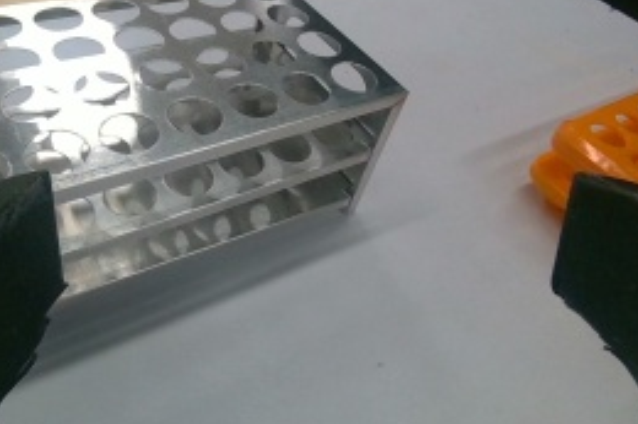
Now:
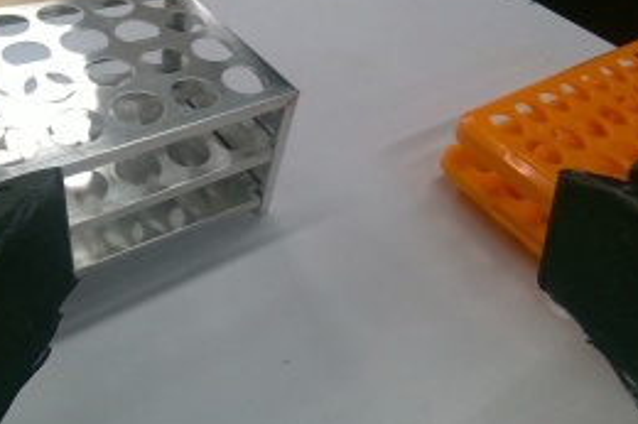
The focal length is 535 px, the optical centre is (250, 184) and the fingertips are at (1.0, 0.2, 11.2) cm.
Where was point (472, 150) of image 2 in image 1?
[569, 159]
